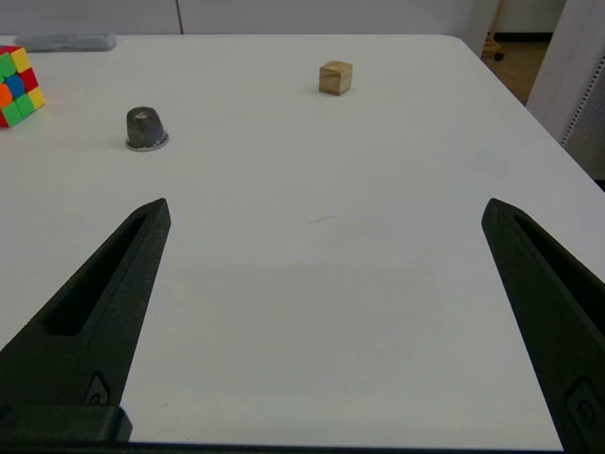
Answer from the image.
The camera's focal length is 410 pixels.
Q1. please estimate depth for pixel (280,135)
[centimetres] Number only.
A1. 38.0

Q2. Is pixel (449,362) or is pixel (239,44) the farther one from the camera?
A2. pixel (239,44)

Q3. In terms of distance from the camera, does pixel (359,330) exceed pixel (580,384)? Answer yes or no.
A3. Yes.

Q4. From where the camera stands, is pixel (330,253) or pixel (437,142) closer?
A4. pixel (330,253)

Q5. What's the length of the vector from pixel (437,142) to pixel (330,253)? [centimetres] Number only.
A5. 17.7

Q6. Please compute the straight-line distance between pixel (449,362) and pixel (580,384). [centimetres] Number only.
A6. 16.3

